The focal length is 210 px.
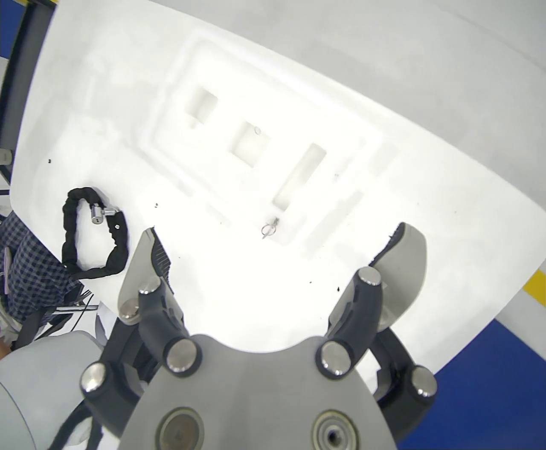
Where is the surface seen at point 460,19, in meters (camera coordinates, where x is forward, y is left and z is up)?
(0.378, -0.437, 0.442)

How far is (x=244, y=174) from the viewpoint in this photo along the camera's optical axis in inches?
11.38

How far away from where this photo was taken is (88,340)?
460 mm

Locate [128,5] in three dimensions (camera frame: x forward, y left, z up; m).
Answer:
(0.328, 0.249, 0.386)

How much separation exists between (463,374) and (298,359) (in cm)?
39.9

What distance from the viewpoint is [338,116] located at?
246 millimetres

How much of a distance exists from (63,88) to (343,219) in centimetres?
62.5

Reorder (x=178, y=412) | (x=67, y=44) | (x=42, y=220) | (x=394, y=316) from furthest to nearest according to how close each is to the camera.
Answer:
(x=42, y=220) → (x=67, y=44) → (x=394, y=316) → (x=178, y=412)

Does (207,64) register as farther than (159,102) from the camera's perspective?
No

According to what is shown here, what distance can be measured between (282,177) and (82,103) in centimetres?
44.9

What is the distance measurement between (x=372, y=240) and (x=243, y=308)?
0.243 meters

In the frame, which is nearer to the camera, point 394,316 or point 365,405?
point 365,405

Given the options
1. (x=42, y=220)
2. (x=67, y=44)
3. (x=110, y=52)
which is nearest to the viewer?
(x=110, y=52)

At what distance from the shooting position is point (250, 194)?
290mm

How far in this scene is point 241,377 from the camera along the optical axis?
2.11 inches

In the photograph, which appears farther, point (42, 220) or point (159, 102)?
point (42, 220)

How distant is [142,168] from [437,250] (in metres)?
0.496

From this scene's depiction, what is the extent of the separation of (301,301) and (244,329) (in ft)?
0.408

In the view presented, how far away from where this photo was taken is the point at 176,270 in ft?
1.262

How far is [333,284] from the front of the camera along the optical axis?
31.0cm

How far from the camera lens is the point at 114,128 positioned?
1.229 feet

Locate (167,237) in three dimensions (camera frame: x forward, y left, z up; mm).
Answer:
(379, 184, -39)

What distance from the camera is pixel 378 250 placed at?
286mm
